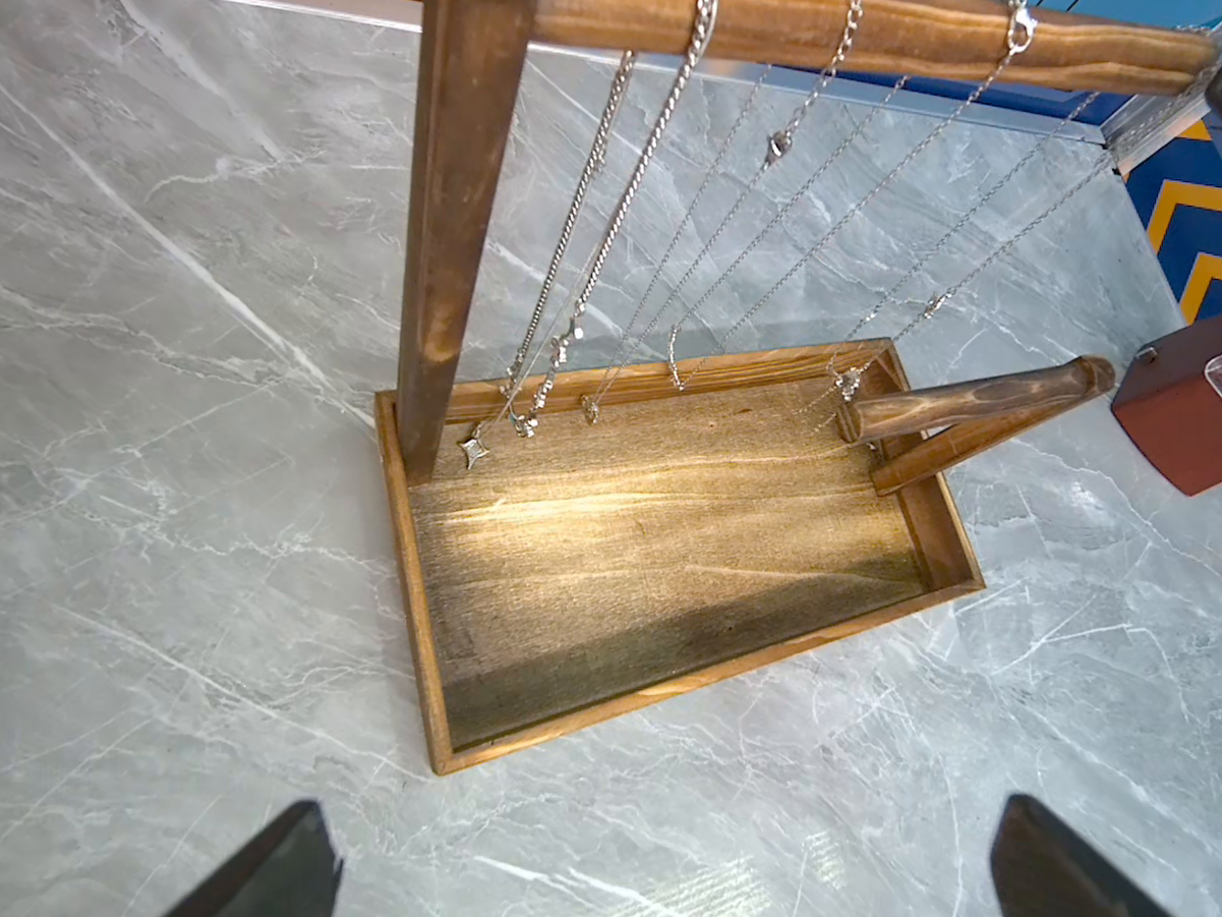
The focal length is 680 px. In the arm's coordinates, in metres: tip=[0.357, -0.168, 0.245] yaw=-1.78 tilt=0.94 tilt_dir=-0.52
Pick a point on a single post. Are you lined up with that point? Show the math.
Single post: at (458, 196)
Spot straight below the gripper: (458, 790)
Offset right in the picture ≈ -0.038 m
Offset up in the picture ≈ 0.122 m
Picture right, in the arm's axes = (cos(yaw), sin(yaw)) = (cos(-1.78), sin(-1.78)) = (-0.208, -0.978)
Picture up, in the arm's axes = (-sin(yaw), cos(yaw)) = (0.978, -0.208)
Move = offset right × picture right + offset up × picture up = -0.038 × (-0.208, -0.978) + 0.122 × (0.978, -0.208) = (0.127, 0.012) m
Goal = tip + move = (0.357, -0.168) + (0.127, 0.012) = (0.484, -0.156) m
Distance to move = √(0.127² + 0.012²) = 0.128 m
Lined up (within 0.02 m)? 0.128 ≥ 0.02, so no
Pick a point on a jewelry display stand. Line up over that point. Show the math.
Jewelry display stand: at (665, 548)
Spot straight below the gripper: (458, 790)
Offset right in the picture ≈ 0.092 m
Offset up in the picture ≈ 0.107 m
Picture right, in the arm's axes = (cos(yaw), sin(yaw)) = (cos(-1.78), sin(-1.78)) = (-0.208, -0.978)
Picture up, in the arm's axes = (-sin(yaw), cos(yaw)) = (0.978, -0.208)
Move = offset right × picture right + offset up × picture up = 0.092 × (-0.208, -0.978) + 0.107 × (0.978, -0.208) = (0.086, -0.112) m
Goal = tip + move = (0.357, -0.168) + (0.086, -0.112) = (0.443, -0.280) m
Distance to move = √(0.086² + (-0.112)²) = 0.141 m
Lined up before the move (within 0.02 m)? 0.141 ≥ 0.02, so no
